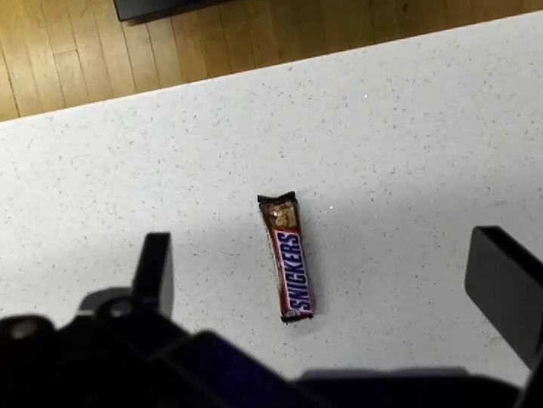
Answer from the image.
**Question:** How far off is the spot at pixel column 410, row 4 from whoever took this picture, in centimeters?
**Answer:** 131.3 cm

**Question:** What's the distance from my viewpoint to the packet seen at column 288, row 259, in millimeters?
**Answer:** 485 mm

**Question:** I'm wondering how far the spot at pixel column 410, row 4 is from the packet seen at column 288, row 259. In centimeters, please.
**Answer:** 102.2 cm

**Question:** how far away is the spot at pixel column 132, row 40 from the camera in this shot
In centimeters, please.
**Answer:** 126.2 cm

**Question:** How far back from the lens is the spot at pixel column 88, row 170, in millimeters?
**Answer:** 472 mm

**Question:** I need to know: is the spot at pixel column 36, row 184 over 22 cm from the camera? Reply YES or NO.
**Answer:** YES

